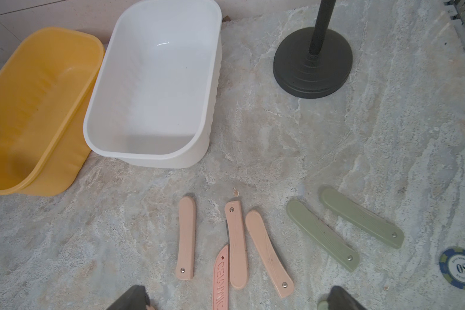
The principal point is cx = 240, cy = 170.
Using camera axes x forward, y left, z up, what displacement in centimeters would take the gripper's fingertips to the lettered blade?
(14.9, 1.9, -7.8)
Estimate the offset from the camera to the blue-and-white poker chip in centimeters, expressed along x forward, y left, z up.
(21.9, -24.9, -9.2)
